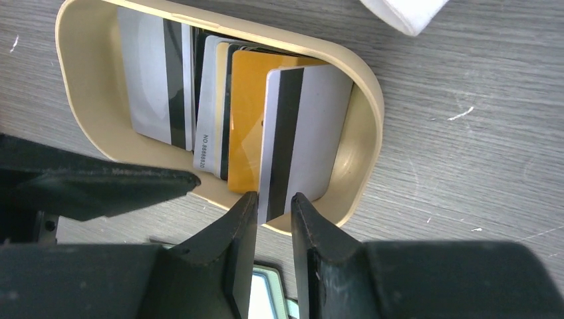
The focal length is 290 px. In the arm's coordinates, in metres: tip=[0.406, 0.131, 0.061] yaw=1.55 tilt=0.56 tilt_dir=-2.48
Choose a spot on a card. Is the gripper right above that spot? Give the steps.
Card: pixel (308, 91)
Spot straight below the gripper: (276, 192)
Error right in the image ≈ 0.012 m
Error up in the image ≈ 0.052 m
Image right, in the arm's axes = (cos(yaw), sin(yaw)) = (cos(1.55), sin(1.55)) = (0.021, 1.000)
Image up, in the arm's axes = (-sin(yaw), cos(yaw)) = (-1.000, 0.021)
Move = error right × image right + error up × image up = 0.012 × (0.021, 1.000) + 0.052 × (-1.000, 0.021) = (-0.052, 0.013) m
Goal = tip + move = (0.406, 0.131) + (-0.052, 0.013) = (0.354, 0.144) m
Length of the move = √((-0.052)² + 0.013²) = 0.054 m
Lined up (within 0.02 m)? 0.054 ≥ 0.02, so no
